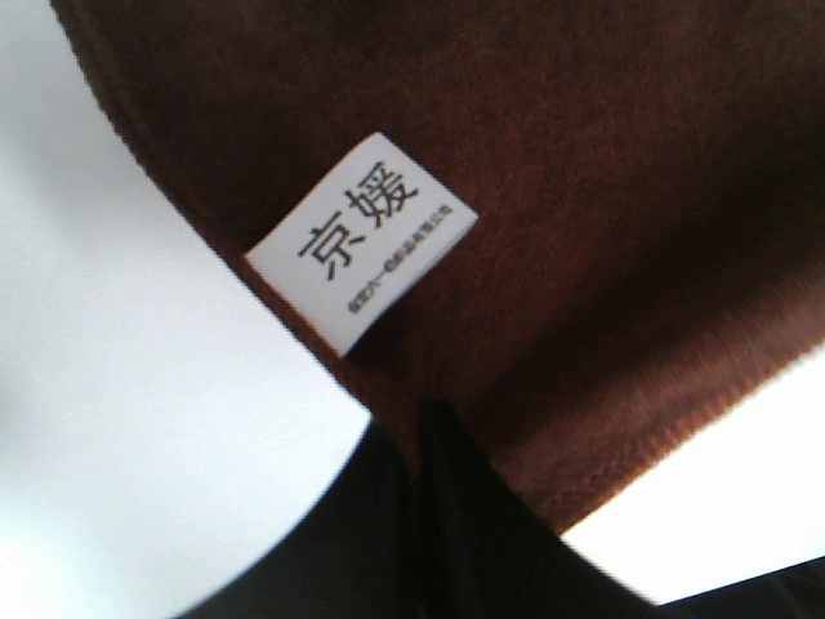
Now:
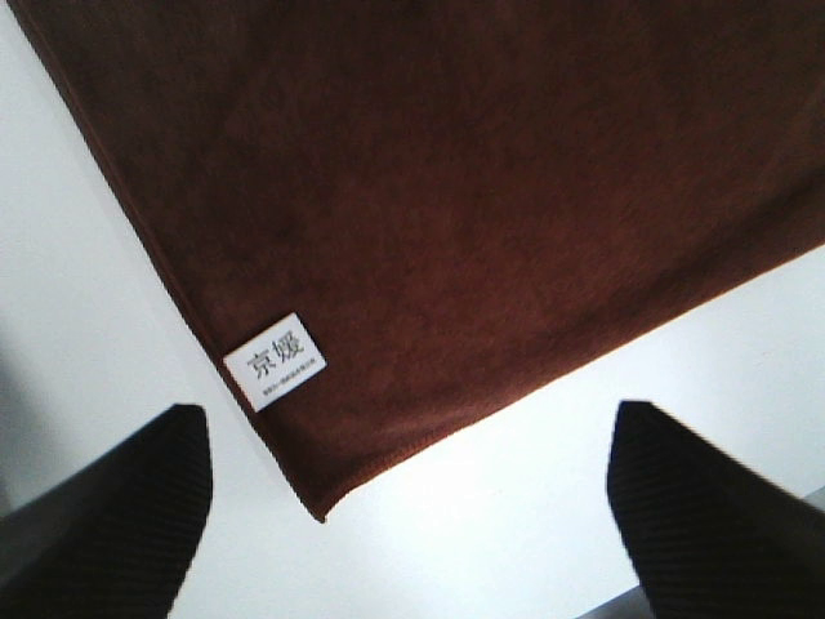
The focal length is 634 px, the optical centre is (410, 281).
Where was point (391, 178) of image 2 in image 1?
out of view
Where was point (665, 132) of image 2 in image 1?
out of view
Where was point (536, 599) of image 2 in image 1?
[660, 570]
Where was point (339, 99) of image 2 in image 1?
out of view
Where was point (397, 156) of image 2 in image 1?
out of view
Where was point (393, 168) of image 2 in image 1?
out of view
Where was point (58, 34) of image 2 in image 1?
out of view
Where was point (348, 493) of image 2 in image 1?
hidden
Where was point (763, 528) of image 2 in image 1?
on the gripper
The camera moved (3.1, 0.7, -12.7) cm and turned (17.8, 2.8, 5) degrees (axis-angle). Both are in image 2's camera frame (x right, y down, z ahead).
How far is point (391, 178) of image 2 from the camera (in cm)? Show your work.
In image 1: out of view, so can't triangulate
Depth ≈ 25.8 cm
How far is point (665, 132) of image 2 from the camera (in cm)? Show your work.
In image 1: out of view, so can't triangulate
Depth ≈ 27.1 cm
